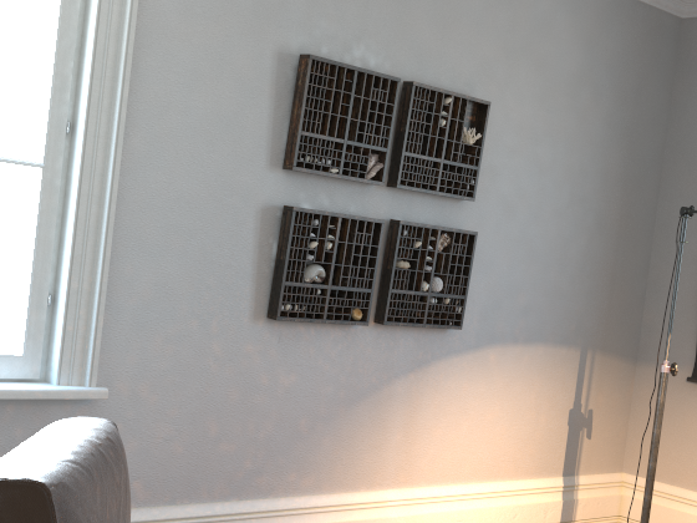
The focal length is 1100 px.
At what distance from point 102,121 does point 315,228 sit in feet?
3.10

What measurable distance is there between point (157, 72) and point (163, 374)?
1008 millimetres

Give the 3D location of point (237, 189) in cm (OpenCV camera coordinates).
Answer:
(-39, -25, 386)

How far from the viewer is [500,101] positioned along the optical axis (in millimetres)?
4792

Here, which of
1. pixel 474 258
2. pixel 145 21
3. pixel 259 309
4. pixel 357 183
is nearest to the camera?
pixel 145 21

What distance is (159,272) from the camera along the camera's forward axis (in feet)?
12.0

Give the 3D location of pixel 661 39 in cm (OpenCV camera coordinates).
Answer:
(153, -109, 558)

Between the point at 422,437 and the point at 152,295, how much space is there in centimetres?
151

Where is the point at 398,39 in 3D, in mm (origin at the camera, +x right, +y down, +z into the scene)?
(193, -862, 4341)

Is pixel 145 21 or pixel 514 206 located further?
pixel 514 206

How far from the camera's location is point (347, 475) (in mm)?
4360

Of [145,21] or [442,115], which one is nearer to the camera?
[145,21]

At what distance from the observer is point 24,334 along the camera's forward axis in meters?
3.39

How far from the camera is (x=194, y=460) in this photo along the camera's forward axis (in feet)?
12.6

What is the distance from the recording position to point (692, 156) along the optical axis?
5578mm

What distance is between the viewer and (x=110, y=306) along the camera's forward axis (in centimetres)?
355

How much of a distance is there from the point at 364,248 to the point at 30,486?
231cm

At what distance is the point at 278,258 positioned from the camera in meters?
3.98

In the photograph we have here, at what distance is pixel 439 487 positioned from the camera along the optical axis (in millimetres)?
4731

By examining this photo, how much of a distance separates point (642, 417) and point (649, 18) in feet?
6.44

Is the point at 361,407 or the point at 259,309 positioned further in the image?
the point at 361,407

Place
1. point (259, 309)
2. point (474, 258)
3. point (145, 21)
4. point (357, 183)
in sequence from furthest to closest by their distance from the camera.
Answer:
point (474, 258) → point (357, 183) → point (259, 309) → point (145, 21)

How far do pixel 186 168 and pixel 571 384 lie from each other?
2457mm
